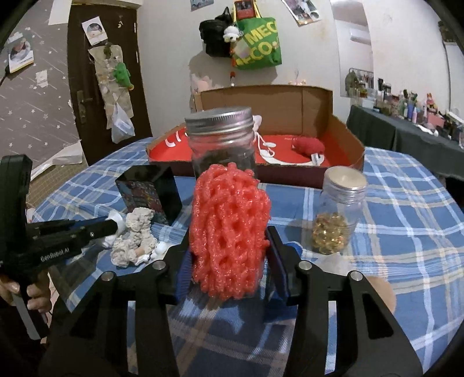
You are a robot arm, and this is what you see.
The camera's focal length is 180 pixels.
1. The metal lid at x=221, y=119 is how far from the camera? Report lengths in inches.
4.7 inches
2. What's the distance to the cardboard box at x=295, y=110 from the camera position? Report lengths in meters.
0.415 meters
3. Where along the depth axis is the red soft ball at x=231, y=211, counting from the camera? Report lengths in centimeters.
9.1 centimeters
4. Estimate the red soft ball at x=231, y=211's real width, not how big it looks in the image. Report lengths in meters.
0.041 meters
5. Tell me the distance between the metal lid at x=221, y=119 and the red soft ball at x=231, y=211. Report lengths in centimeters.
6.5 centimeters
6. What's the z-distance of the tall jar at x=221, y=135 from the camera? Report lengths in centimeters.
12.4 centimeters
